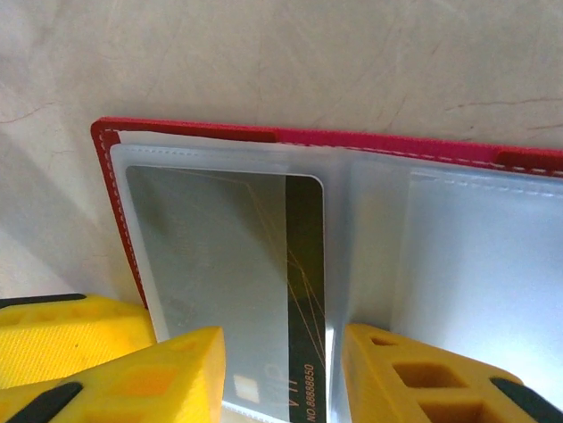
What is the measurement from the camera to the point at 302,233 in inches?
3.23

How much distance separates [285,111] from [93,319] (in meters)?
0.10

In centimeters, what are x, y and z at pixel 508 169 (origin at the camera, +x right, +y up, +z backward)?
(4.2, 0.8, -6.5)

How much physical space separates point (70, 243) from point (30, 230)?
0.083 ft

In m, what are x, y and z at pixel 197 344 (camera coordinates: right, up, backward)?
(-0.019, -0.030, -0.079)

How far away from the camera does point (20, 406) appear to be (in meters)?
0.08

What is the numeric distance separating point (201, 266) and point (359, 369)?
48 mm

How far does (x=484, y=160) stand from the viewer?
6.6cm

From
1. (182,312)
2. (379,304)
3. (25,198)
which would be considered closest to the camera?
(379,304)

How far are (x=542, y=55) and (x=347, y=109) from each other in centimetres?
3.4

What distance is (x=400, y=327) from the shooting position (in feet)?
0.28

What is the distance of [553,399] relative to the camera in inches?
3.06

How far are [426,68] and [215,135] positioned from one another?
0.162 feet

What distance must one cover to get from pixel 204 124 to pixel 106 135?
0.04 metres

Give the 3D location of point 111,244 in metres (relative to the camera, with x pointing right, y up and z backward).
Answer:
(-0.063, -0.013, -0.129)

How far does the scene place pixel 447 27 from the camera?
62 mm

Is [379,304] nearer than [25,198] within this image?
Yes

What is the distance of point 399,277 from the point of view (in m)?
0.08

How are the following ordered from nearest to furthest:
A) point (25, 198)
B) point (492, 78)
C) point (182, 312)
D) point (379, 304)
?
point (492, 78) < point (379, 304) < point (182, 312) < point (25, 198)

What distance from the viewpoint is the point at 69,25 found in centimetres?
9.5

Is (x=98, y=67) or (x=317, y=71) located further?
(x=98, y=67)

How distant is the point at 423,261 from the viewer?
7.6cm

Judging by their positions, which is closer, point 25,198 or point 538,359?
point 538,359
